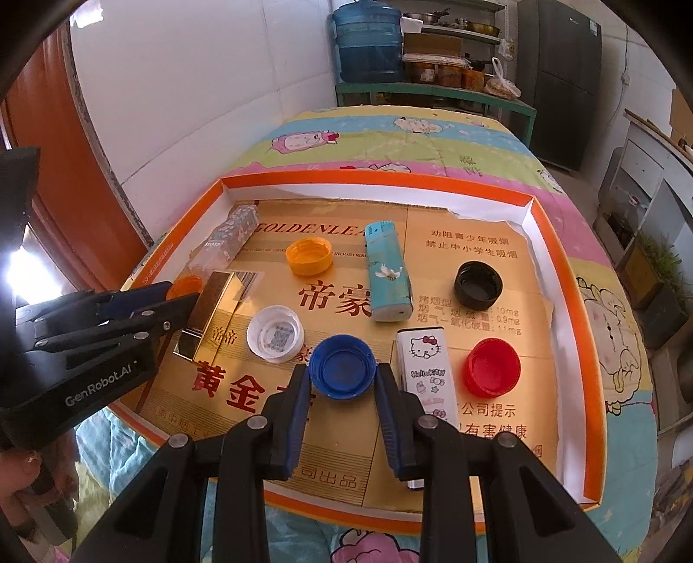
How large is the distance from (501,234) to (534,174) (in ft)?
0.67

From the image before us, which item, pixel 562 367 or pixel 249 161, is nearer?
pixel 562 367

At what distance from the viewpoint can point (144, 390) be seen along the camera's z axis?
135 mm

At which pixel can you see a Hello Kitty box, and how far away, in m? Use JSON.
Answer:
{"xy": [426, 367], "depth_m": 0.118}

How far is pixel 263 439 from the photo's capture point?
0.239 feet

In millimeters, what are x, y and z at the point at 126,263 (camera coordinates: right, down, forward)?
(-250, -45, 228)

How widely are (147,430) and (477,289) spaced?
0.673 feet

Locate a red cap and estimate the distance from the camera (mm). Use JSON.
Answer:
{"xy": [492, 367], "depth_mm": 119}

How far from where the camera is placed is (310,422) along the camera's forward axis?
0.12 meters

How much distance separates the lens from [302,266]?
0.16 meters

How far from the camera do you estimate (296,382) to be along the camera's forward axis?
0.10 m

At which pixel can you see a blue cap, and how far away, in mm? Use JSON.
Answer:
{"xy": [342, 372], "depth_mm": 123}

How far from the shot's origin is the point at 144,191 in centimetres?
22.8

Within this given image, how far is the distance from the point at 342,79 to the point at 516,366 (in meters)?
1.17

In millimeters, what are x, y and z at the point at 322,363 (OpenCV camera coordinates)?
(-10, 28, 123)

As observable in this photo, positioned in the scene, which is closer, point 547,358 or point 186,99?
point 547,358

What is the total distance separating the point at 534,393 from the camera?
0.11 meters

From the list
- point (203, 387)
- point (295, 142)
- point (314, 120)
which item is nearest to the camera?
point (203, 387)

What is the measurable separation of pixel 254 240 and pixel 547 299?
0.746 feet

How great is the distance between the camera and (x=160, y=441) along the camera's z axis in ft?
0.30
